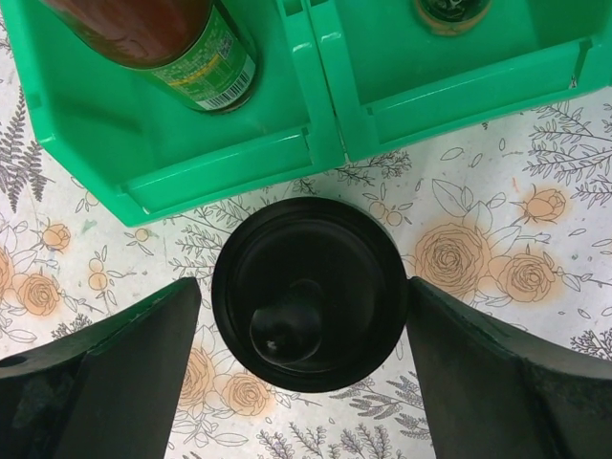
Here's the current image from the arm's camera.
For this image, is the camera closer to the spot at pixel 510,388 or not, when compared with the spot at pixel 554,251?
a: No
b: Yes
b
Give me the depth of the spot at pixel 93,307.
a: 18.9 inches
b: 67.4 inches
c: 35.7 inches
d: 10.0 inches
d
which is nearer, the spot at pixel 591,313 or the spot at pixel 464,421
a: the spot at pixel 464,421
b: the spot at pixel 591,313
a
Work out how far the spot at pixel 591,313 is from the spot at pixel 464,421.
a: 3.2 inches
b: 6.8 inches
c: 14.5 inches
d: 31.1 inches
b
Depth of the spot at pixel 304,307 from the viewer?
a: 11.3 inches
b: 3.7 inches
c: 6.4 inches
d: 2.1 inches
b
